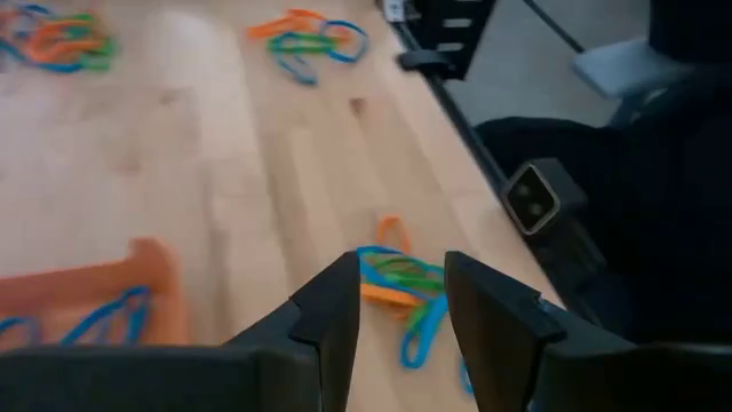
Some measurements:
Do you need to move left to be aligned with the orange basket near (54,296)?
Yes.
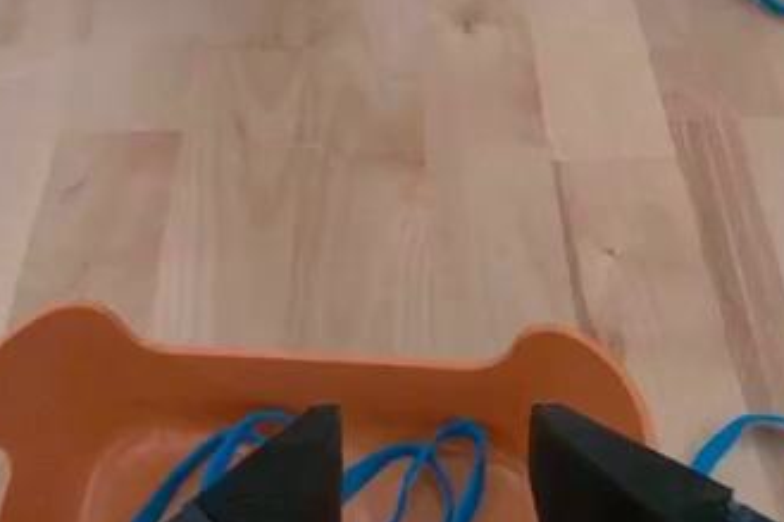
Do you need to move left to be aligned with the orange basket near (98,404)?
Yes.
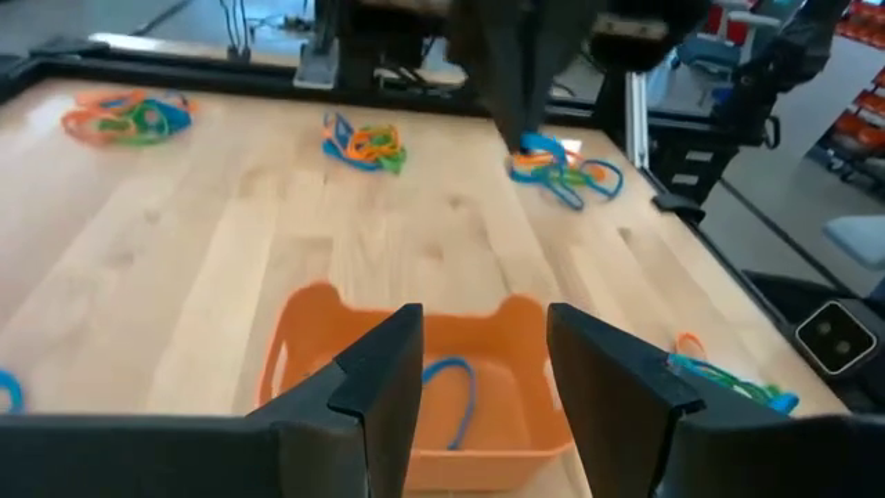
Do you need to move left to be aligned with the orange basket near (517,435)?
No.
